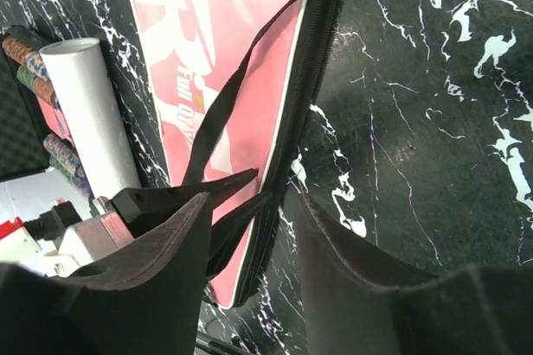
> To remove the white tube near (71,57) from the shot by discarding one half, right or left, which half goes? Answer in JSON.
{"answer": "left"}
> Which half of the picture (left or right) would you mask so that the white tube stays visible? Answer in JSON.
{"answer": "right"}
